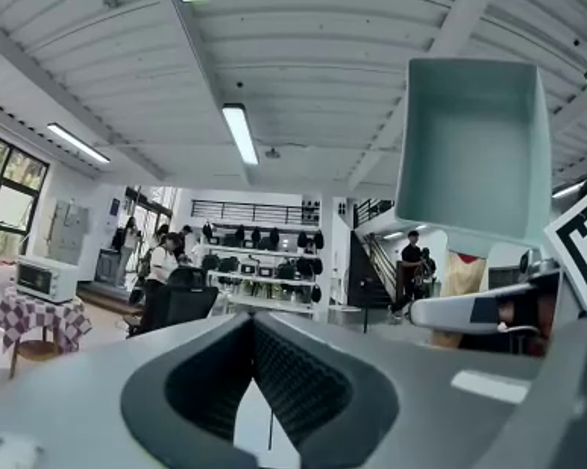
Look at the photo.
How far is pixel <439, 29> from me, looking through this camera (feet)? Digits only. 4.0
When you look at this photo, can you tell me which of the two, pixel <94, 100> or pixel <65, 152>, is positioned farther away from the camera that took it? pixel <65, 152>
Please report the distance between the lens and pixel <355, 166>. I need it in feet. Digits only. 12.1
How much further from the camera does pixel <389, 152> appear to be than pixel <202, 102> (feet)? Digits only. 2.3
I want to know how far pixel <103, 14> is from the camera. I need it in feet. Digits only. 2.9
